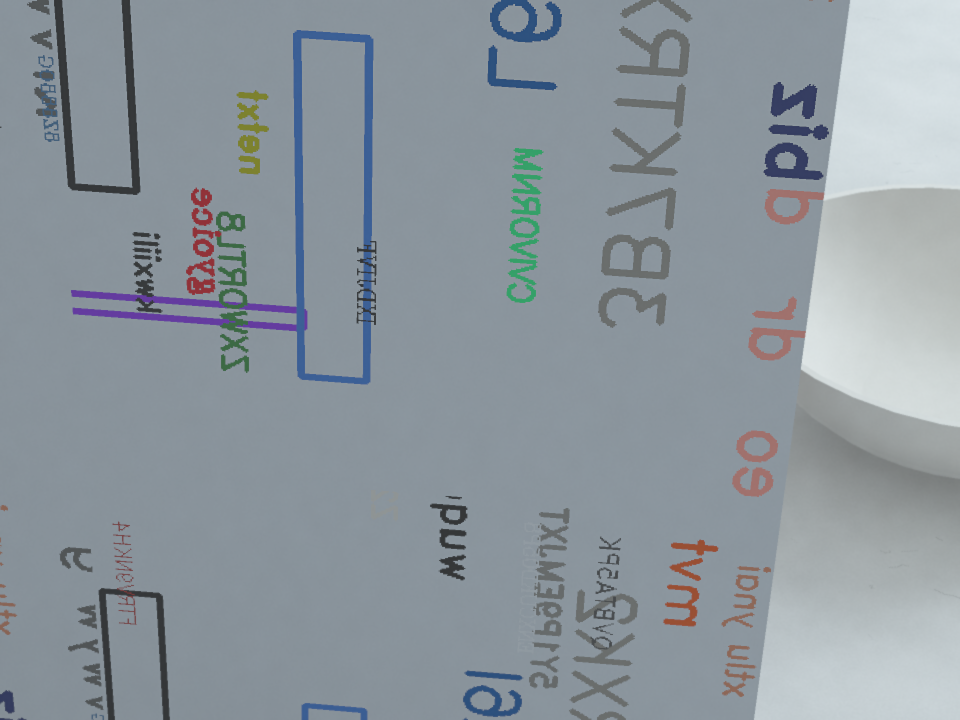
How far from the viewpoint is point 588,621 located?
1.692 feet

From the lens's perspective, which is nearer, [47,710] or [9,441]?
[9,441]

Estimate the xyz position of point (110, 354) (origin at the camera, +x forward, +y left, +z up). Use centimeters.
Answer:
(48.8, 8.3, 0.1)

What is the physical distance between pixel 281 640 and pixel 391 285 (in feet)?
0.34

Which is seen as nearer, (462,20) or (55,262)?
(462,20)

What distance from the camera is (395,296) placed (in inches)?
18.62

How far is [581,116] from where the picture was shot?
446mm

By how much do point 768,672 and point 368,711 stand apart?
0.18 m

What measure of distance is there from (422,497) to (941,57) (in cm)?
63.7

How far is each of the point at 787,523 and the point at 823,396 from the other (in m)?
0.04

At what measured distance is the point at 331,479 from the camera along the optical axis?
500 millimetres

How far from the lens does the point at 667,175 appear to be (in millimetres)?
452

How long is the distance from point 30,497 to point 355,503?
0.08 meters

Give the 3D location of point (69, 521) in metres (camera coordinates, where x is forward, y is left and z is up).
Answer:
(0.514, 0.097, -0.038)

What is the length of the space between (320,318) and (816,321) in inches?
14.85

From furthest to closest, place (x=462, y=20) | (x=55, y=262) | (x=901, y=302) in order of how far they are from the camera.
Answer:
(x=901, y=302), (x=55, y=262), (x=462, y=20)

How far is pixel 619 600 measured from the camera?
1.679 ft

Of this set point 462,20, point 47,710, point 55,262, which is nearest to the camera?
point 462,20

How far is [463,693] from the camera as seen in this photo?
1.743 ft

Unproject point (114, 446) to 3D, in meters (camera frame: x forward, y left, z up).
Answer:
(0.501, 0.084, -0.020)

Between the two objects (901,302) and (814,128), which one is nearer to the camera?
(814,128)

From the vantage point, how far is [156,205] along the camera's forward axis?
1.529ft

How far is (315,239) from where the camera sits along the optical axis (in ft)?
1.53
